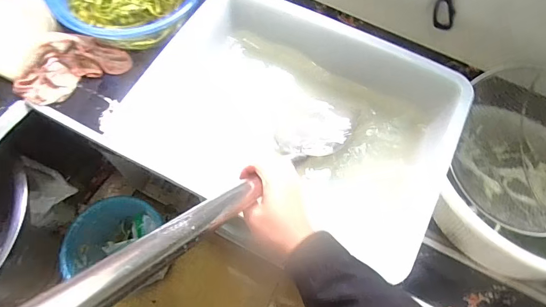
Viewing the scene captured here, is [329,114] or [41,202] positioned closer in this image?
[329,114]

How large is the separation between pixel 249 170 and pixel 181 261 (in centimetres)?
89.5

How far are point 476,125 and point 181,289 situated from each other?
1000mm

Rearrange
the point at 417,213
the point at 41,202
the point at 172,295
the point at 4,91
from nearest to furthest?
the point at 417,213 → the point at 4,91 → the point at 41,202 → the point at 172,295

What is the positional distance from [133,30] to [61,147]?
0.636m

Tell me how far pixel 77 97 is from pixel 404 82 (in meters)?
0.611

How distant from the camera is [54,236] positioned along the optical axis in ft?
3.979

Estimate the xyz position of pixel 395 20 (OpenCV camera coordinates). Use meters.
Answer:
(0.236, -0.256, 0.710)

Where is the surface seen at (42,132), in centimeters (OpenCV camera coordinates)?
(-66.5, -6.1, 112.2)

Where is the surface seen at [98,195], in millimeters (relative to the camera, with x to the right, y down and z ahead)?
(-570, 139, 1262)

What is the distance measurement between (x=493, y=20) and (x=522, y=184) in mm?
287

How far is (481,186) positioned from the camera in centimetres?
64.6

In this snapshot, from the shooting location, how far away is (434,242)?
0.640 m

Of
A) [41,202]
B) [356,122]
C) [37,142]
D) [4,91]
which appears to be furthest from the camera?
[37,142]

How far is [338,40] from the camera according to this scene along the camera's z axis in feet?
2.153

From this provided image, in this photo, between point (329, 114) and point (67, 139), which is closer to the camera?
point (329, 114)

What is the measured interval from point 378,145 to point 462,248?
225mm

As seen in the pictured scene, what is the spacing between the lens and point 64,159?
1.179m

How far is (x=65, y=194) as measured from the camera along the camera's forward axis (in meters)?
1.031

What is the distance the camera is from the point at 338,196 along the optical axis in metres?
0.605

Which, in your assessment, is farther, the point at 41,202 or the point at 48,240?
the point at 48,240

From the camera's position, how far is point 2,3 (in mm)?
704

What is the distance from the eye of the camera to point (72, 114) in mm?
743
